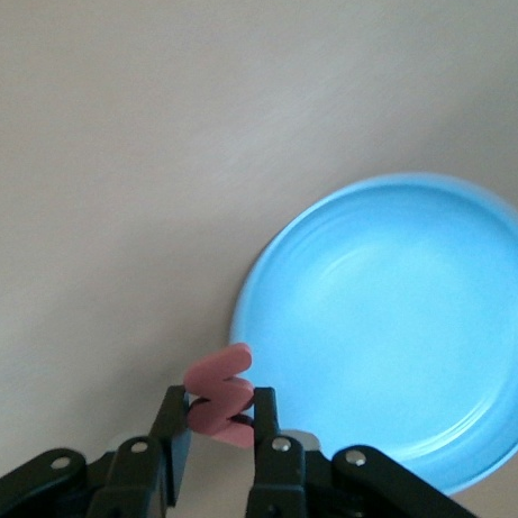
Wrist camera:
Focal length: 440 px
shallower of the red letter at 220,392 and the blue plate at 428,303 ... The red letter
